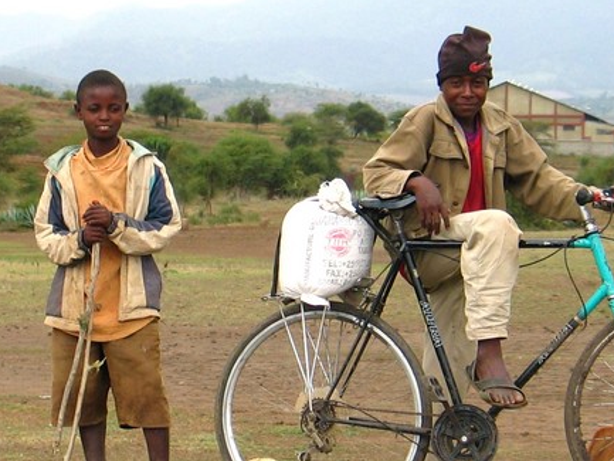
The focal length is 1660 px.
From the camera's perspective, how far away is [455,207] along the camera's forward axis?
675 centimetres

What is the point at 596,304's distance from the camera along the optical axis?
6524 mm

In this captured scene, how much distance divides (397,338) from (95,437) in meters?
1.56

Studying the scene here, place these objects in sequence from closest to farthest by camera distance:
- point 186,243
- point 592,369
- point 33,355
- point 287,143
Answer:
point 592,369 → point 33,355 → point 186,243 → point 287,143

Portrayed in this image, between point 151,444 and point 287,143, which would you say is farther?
point 287,143

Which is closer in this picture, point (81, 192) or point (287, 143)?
point (81, 192)

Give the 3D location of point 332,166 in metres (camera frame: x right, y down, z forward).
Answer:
(0.95, -2.40, 62.89)

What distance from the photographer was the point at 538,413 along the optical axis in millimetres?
16012

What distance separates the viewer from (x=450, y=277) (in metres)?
6.83

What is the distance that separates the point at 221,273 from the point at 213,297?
4.43m

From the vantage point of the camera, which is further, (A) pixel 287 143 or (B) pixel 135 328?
(A) pixel 287 143

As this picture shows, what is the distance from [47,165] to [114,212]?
34 cm

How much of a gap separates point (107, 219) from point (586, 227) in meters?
1.92

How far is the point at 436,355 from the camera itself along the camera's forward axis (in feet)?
22.3

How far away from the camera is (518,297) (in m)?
24.4

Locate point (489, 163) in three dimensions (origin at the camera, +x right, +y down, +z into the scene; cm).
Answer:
(73, -27, 677)

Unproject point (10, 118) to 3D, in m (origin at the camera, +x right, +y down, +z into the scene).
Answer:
(-11.82, -4.48, 65.78)

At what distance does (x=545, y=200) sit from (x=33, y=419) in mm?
9198

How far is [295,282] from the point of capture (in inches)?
261

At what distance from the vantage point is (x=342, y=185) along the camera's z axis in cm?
652

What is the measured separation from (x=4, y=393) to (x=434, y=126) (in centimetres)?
1073

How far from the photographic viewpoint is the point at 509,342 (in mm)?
19643

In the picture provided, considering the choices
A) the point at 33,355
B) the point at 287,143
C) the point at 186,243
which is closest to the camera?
the point at 33,355
